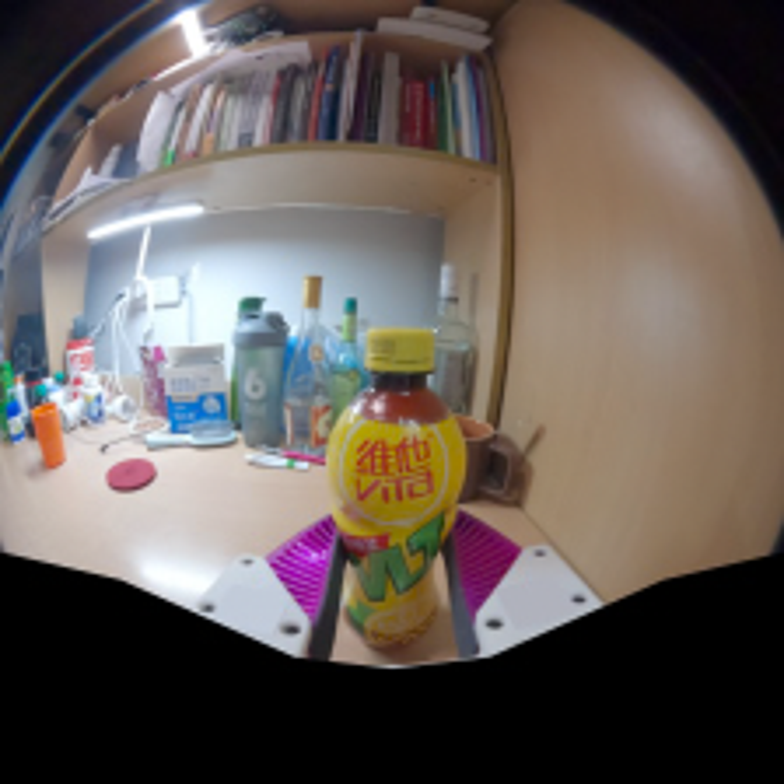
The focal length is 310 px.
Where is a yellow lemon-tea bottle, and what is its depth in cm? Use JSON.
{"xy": [397, 456], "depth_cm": 10.0}
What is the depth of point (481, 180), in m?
0.380
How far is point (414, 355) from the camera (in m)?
0.103
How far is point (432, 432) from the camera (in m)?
0.103
